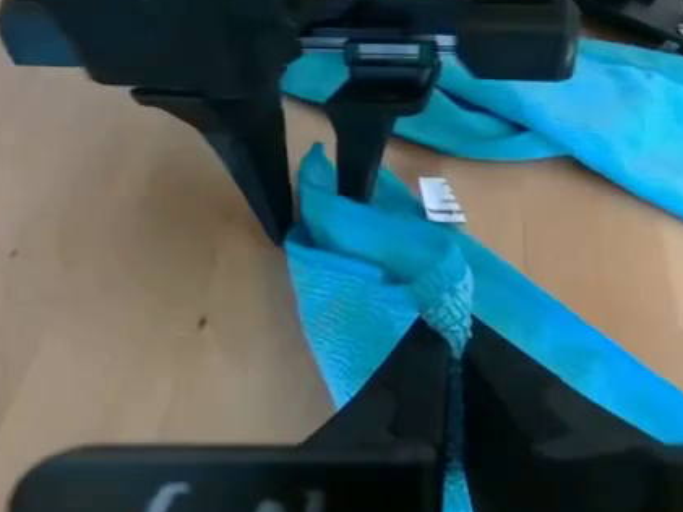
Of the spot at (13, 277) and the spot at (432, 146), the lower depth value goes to the spot at (13, 277).
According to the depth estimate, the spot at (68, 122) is 230 millimetres from the camera.
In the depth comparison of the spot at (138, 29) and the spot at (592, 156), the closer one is the spot at (138, 29).
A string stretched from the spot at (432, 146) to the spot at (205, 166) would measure 111 millimetres.
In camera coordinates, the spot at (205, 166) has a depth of 236 millimetres.
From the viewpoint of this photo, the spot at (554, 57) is 141 millimetres away.
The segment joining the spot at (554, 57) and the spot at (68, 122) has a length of 193 millimetres.
